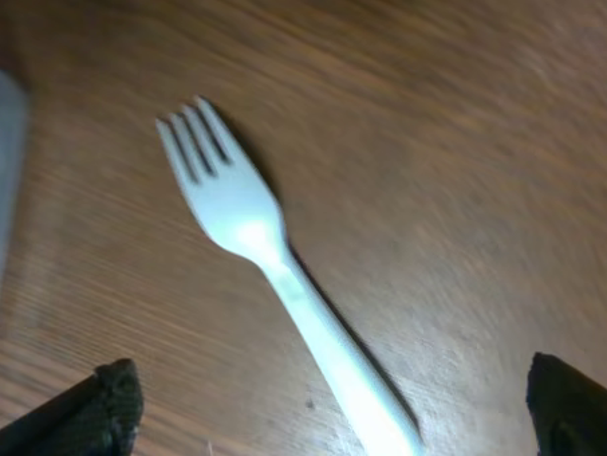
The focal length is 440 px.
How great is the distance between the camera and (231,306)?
166mm

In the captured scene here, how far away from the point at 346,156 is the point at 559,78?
0.072 metres

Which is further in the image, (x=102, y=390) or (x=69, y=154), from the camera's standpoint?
(x=69, y=154)

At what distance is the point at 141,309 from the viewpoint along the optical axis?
169 millimetres

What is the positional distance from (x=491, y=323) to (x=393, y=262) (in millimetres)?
44

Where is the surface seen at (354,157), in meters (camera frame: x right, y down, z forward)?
(0.017, -0.024, 0.147)

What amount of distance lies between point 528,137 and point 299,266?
90 mm

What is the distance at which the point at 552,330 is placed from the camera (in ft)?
0.516

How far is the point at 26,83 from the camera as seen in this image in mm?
150

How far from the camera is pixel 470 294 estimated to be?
0.513 ft

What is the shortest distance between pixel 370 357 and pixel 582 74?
122 millimetres

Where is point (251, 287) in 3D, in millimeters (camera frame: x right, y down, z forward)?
(-19, 22, 163)

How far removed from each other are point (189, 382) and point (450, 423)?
0.347 ft

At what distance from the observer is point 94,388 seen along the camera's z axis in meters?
0.081

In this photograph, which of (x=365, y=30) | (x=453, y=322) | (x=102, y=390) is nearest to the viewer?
(x=102, y=390)

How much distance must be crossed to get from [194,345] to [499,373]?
118 millimetres

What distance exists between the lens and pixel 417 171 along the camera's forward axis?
146 millimetres

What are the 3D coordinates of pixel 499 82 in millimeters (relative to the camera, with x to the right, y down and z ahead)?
(63, -47, 136)

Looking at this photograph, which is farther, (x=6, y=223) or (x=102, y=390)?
(x=6, y=223)

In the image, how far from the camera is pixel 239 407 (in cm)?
17.8

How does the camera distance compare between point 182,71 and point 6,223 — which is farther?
point 6,223

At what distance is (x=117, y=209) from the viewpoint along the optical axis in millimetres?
160

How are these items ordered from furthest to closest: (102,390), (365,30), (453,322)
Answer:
(453,322) → (365,30) → (102,390)
